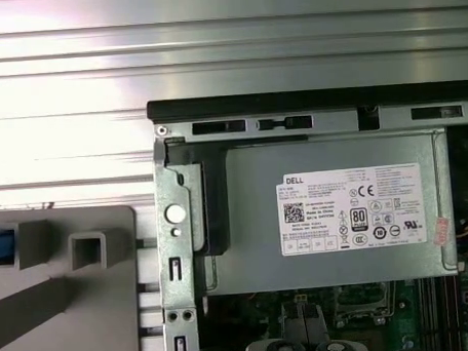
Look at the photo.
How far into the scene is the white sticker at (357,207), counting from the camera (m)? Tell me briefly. Seen from the camera, the white sticker at (357,207) lies at a depth of 0.215 meters.
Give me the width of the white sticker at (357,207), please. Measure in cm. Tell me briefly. For the white sticker at (357,207), the width is 4.2 centimeters.
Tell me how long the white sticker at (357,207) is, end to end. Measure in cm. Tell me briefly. The maximum extent of the white sticker at (357,207) is roughly 7.7 centimeters.
